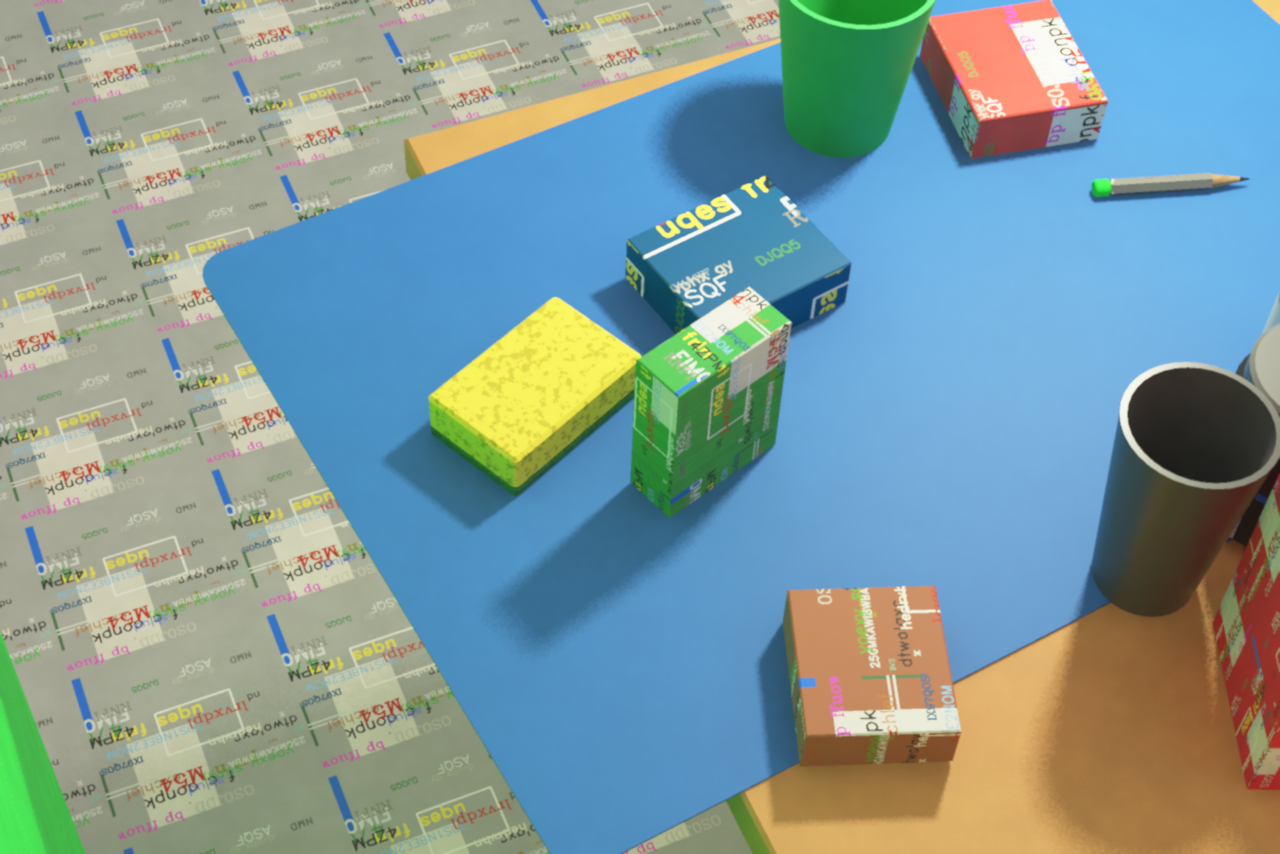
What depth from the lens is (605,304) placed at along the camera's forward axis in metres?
1.08

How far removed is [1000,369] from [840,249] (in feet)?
0.37

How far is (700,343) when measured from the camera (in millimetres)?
943

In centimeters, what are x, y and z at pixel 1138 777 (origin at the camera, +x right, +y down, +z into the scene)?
(22.0, 15.5, 91.8)

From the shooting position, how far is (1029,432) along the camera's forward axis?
1.04m

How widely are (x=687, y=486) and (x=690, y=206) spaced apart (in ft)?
0.67

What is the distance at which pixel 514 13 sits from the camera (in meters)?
2.27

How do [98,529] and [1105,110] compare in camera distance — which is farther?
[98,529]

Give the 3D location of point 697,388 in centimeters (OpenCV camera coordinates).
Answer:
(2.6, -1.7, 93.1)

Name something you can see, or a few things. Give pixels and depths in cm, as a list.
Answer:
- pencil (1161,184): 113.8 cm

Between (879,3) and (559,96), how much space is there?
1.07 meters

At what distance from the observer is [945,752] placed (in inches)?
35.86

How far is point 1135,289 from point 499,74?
1216mm

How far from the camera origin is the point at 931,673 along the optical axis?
91.5 centimetres

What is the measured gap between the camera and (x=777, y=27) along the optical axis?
226.4 centimetres

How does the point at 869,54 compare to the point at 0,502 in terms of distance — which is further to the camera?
the point at 0,502

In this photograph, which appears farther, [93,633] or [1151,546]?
[93,633]

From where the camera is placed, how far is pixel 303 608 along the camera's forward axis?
1775mm
